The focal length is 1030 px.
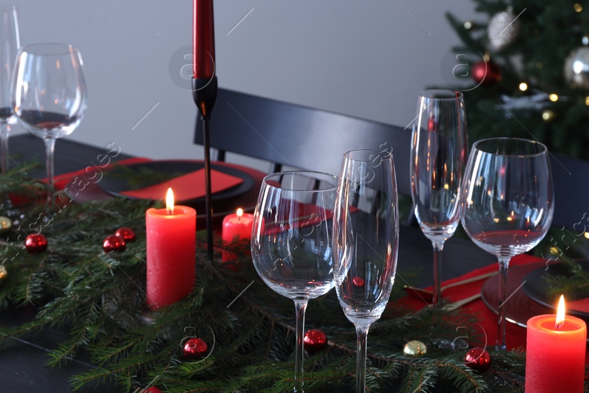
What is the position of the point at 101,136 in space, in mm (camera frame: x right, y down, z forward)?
(-705, -218, 3775)

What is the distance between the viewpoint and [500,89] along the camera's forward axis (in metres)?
2.72

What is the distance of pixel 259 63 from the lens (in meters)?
3.53

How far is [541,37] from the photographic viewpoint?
2.59 metres

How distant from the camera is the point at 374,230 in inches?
31.2

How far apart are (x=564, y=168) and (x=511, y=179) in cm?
58

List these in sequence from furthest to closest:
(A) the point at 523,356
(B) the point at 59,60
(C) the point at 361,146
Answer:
(C) the point at 361,146
(B) the point at 59,60
(A) the point at 523,356

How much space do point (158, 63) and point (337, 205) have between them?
2886mm

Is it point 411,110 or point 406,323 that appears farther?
point 411,110

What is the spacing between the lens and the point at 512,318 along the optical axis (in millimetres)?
1052

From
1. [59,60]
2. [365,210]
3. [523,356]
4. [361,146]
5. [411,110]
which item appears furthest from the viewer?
[411,110]

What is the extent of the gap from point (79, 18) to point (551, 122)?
1.82 metres

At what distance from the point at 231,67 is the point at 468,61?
3.48 feet

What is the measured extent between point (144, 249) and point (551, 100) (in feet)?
5.51

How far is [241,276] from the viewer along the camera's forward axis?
3.65 feet

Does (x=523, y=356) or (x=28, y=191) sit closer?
(x=523, y=356)

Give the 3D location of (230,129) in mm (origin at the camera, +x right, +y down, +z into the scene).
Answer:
(-125, -131, 2030)

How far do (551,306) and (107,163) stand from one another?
886 mm

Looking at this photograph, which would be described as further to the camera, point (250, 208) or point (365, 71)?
point (365, 71)

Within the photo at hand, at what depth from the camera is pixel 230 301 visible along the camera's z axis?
1.07 metres

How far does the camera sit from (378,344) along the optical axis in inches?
39.4

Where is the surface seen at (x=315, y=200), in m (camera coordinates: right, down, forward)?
(0.02, 0.00, 0.82)

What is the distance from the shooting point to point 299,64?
3.47 m
